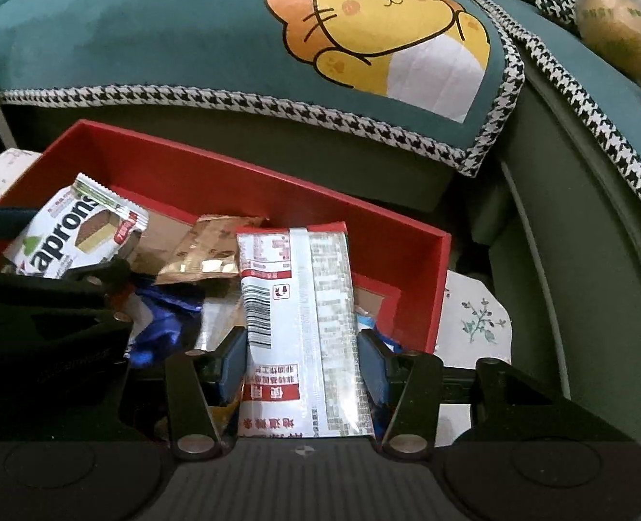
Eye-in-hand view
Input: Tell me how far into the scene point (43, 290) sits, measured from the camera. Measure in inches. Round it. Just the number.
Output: 3
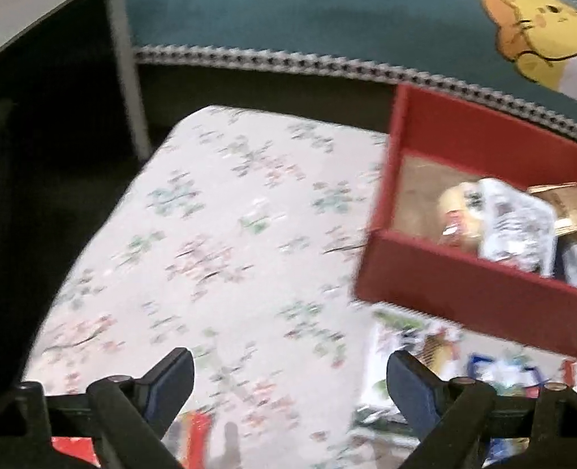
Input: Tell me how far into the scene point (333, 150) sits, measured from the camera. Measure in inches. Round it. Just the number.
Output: 15
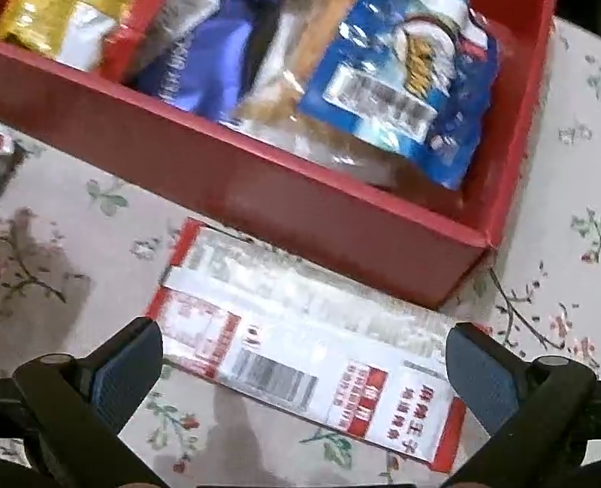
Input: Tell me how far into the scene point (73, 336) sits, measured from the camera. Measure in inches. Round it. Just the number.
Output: 9
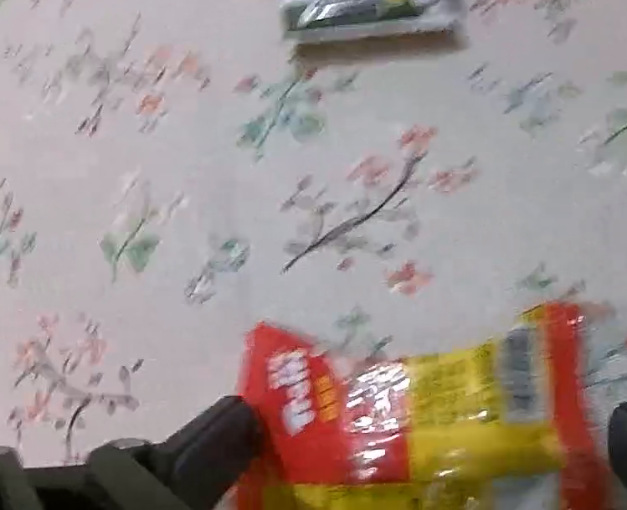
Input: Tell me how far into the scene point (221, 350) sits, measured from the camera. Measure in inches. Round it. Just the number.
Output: 7
